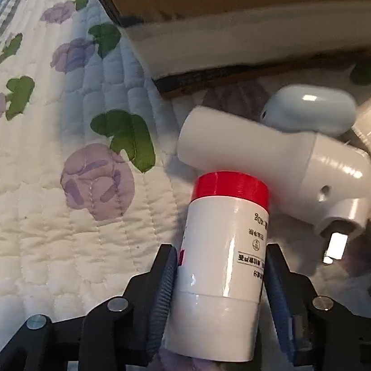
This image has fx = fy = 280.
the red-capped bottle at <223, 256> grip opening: 3 cm
